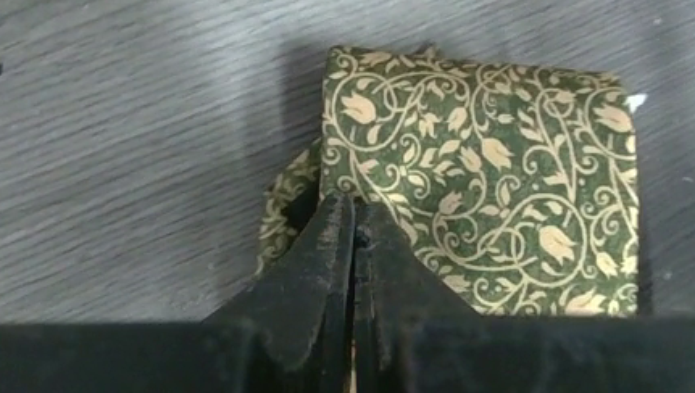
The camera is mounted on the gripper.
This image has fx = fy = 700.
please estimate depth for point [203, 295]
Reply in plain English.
The range from the camera to point [203, 295] is 17.5cm.
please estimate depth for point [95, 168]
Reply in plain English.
The range from the camera to point [95, 168] is 15.7cm.
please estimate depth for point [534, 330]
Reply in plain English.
The range from the camera to point [534, 330] is 3.5cm.
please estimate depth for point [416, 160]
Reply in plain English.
The range from the camera to point [416, 160] is 14.5cm.
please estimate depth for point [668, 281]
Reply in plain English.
The range from the camera to point [668, 281] is 23.8cm.
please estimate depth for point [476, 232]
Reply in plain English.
The range from the camera to point [476, 232] is 14.4cm.
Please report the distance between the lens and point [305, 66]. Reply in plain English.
The distance between the lens and point [305, 66] is 17.0cm.
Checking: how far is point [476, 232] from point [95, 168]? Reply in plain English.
The segment joining point [476, 232] and point [95, 168] has a length of 8.5cm.
